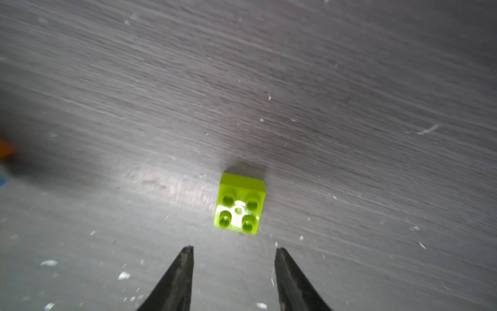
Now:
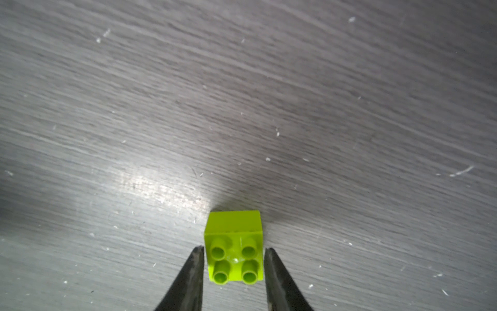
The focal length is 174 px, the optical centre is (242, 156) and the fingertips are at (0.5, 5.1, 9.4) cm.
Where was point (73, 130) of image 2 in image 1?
[105, 97]
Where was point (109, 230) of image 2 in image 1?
[131, 185]
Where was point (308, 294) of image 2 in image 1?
[299, 246]
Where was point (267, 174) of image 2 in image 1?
[261, 134]
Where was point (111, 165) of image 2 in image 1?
[134, 126]
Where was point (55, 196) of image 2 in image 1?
[87, 154]
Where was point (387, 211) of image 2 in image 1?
[366, 167]
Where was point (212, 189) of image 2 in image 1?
[216, 147]
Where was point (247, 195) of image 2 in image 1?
[245, 152]
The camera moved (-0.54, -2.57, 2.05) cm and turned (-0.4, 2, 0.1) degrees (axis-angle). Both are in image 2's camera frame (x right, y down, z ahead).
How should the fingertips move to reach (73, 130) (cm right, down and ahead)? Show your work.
In image 1: (105, 97)
Lens distortion: small, but non-square pixels can throw off triangulation
Depth ≈ 9.8 cm
Right of the camera = (x - centre x) × depth / focal length = (73 - 242) × 9.8 / 174 = -9.5 cm
Down from the camera = (y - centre y) × depth / focal length = (130 - 156) × 9.8 / 174 = -1.5 cm
From the fingertips = (right, down, depth) - fingertips = (-9.5, -1.5, 9.8) - (0.5, 5.1, 9.4) = (-10.0, -6.6, 0.4) cm
If I closed now, would that point be between the fingertips? no
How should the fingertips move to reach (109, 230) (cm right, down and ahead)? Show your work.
In image 1: (131, 185)
Lens distortion: small
Corrected for the turn = (131, 185) rotated by (0.4, -2, -0.1) degrees = (122, 185)
Parallax in y = 185 - 230 = -45 px
Pixels from centre = 185 - 156 = 29 px
Depth = (focal length × move down - pixels from centre × move ahead) / parallax = (174 × (-2.57) - 29 × 2.05) / (-45) = (-447.18 - 59.45) / (-45) = -506.63 / (-45) = 11.3 cm
Right of the camera ≈ -8.6 cm
Down from the camera ≈ 4.5 cm
From the fingertips = (right, down, depth) - fingertips = (-8.6, 4.5, 11.3) - (0.5, 5.1, 9.4) = (-9.1, -0.6, 1.9) cm
If I closed now, would that point be between the fingertips? no
